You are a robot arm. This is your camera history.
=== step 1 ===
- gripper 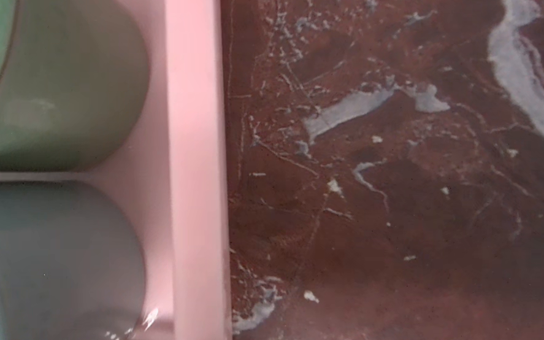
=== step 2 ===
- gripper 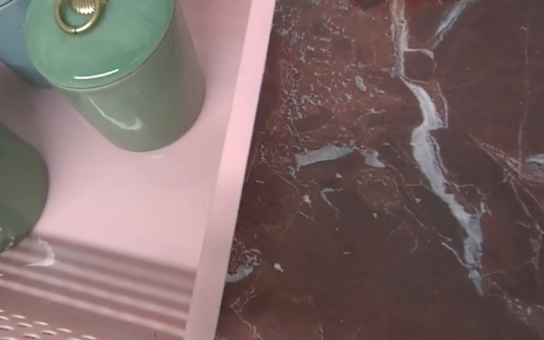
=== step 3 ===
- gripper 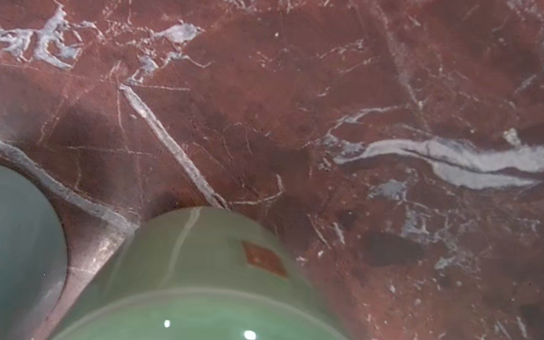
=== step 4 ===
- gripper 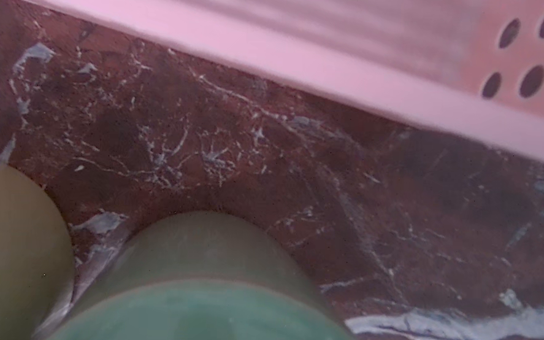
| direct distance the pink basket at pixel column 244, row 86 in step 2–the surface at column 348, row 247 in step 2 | 0.11 meters |
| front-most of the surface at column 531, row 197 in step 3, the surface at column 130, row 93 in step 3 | the surface at column 130, row 93 in step 3 |
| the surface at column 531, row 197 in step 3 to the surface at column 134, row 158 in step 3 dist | 0.18 meters |
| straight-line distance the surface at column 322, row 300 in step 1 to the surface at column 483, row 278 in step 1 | 0.05 meters |
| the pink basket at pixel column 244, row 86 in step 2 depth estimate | 0.18 meters |
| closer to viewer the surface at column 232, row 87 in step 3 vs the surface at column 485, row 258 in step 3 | the surface at column 232, row 87 in step 3 |
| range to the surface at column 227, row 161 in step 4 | 0.15 meters |
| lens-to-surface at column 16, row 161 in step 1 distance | 0.12 meters |
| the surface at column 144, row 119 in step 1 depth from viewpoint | 0.17 meters |
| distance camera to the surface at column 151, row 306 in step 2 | 0.23 meters |
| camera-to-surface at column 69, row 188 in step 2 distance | 0.25 meters |
